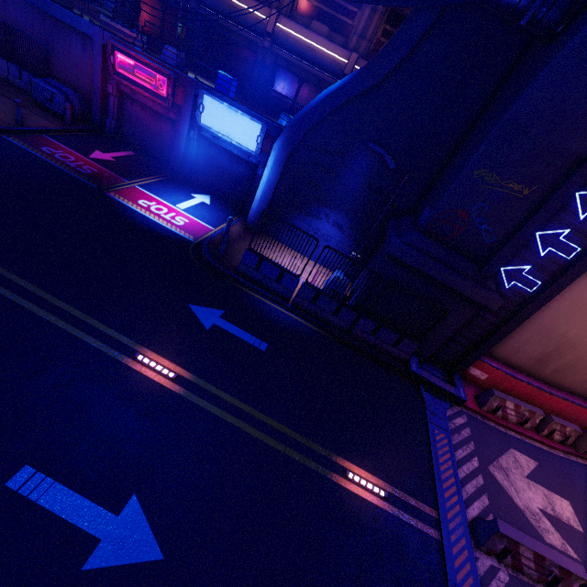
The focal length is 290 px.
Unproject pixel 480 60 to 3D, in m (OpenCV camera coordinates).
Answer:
(6.43, -8.05, 10.12)

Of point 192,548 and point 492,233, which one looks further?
point 492,233

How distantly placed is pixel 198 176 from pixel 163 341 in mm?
12738

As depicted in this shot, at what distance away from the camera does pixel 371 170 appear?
12.7m

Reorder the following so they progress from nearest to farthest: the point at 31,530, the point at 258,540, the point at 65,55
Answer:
the point at 31,530 < the point at 258,540 < the point at 65,55

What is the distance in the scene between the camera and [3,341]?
6602 millimetres

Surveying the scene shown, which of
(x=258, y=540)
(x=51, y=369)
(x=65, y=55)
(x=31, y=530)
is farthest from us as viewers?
(x=65, y=55)

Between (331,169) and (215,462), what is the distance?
11900mm

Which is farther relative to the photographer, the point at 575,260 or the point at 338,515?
the point at 575,260

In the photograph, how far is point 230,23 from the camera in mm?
17453

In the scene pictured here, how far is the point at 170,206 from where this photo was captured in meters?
14.0

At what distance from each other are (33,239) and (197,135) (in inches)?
406

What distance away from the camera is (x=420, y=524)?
7.37m

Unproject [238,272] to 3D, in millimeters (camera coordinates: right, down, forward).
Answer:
(-2253, -838, 11914)

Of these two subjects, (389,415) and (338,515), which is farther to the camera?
(389,415)

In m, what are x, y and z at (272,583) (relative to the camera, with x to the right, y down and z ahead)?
(-0.38, 5.33, 5.39)

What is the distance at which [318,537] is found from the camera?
20.5ft

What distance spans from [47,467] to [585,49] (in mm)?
14295

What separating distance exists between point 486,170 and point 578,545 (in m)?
11.7

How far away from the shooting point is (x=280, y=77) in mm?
18875

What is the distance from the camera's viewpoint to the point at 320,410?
873cm

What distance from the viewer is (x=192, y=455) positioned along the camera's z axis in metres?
6.43

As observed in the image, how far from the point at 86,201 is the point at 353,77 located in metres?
11.5
